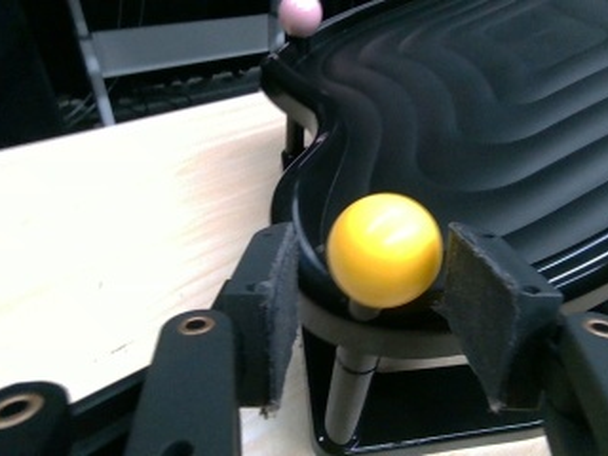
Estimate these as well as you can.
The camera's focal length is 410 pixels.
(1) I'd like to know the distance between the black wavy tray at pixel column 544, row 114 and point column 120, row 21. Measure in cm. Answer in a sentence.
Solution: Point column 120, row 21 lies at a distance from the black wavy tray at pixel column 544, row 114 of about 178.8 cm.
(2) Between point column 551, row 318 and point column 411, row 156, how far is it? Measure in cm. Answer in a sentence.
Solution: From point column 411, row 156 to point column 551, row 318 it is 12.6 cm.
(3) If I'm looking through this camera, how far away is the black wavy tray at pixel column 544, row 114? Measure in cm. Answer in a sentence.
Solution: Measured from the camera, the black wavy tray at pixel column 544, row 114 is 17.4 cm away.
